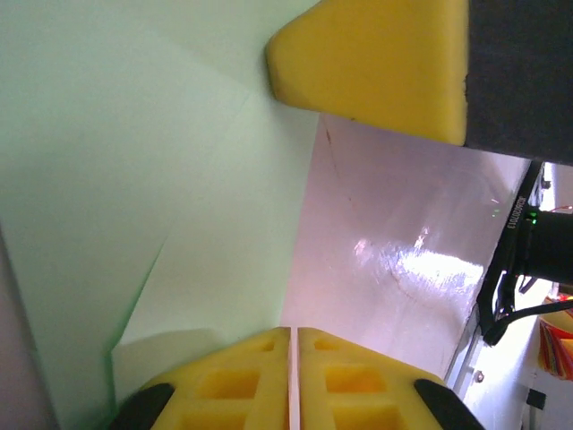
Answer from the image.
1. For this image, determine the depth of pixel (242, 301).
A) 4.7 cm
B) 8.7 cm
B
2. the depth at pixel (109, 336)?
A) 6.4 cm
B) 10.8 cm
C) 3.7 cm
A
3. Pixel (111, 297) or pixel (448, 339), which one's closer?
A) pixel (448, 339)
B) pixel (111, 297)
B
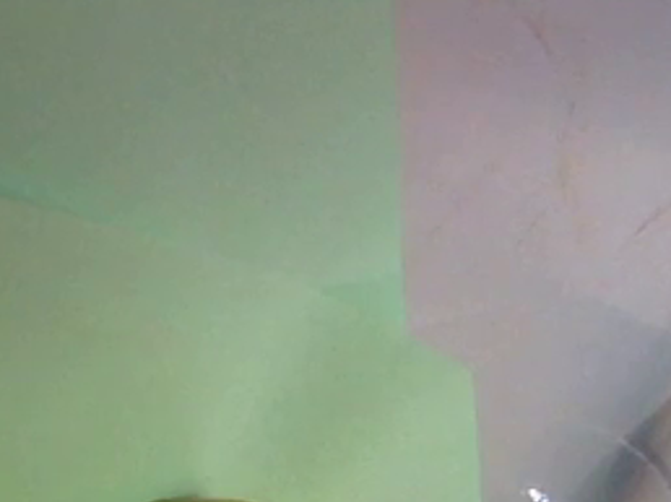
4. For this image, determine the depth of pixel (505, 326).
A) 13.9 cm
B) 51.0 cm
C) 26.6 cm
A
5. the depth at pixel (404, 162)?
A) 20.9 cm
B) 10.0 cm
B
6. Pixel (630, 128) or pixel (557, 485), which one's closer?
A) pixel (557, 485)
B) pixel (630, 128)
B
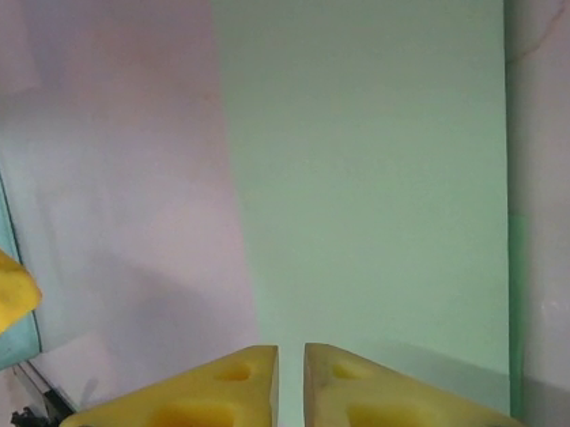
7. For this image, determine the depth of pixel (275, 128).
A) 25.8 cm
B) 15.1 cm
B
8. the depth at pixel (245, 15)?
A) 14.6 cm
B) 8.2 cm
A
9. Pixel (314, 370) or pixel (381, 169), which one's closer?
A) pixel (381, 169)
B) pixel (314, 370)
B
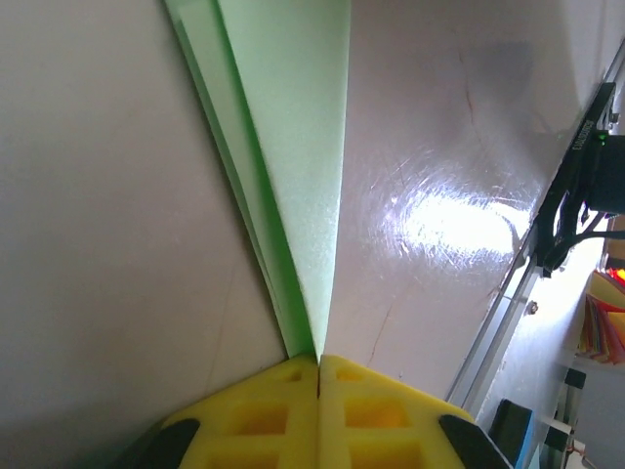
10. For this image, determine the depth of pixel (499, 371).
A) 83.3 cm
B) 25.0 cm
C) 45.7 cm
B
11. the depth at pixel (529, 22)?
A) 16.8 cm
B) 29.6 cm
A
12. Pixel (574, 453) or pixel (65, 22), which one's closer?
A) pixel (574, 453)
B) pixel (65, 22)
B
